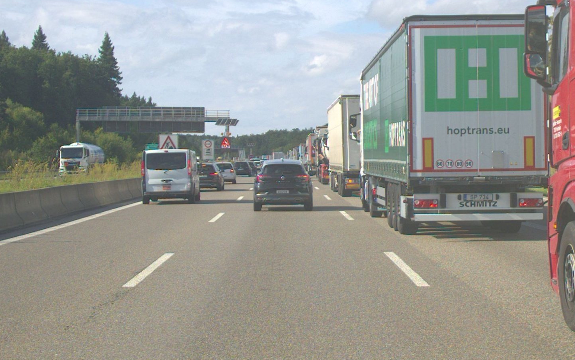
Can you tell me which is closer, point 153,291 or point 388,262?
point 153,291

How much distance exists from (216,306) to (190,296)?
1.26 metres

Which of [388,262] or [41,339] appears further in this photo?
[388,262]

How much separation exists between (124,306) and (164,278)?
3401mm

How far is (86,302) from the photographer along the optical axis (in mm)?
14834

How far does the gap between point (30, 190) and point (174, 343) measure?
82.6ft

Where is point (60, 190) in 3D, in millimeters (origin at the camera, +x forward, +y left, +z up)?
(39513, 6548, -306)

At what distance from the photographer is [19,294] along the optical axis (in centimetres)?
1582

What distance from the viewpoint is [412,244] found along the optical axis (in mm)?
24143

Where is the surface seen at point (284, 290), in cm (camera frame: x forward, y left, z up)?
(1592, 4, -128)

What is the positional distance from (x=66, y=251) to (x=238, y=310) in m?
10.1

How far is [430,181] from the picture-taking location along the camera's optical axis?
2437cm

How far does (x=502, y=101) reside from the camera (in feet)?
79.7

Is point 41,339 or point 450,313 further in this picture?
point 450,313

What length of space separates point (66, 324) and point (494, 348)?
13.6ft

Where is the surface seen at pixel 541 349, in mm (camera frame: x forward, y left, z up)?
(11064, -2058, -1362)

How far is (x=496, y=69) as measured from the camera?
2427 cm

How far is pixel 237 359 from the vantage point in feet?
34.6

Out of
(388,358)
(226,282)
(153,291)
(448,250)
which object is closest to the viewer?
(388,358)

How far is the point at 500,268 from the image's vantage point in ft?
62.2

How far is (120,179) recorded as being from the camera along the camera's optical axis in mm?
52667

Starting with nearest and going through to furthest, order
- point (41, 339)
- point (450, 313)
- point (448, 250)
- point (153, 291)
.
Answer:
point (41, 339), point (450, 313), point (153, 291), point (448, 250)

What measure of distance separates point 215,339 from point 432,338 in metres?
1.86
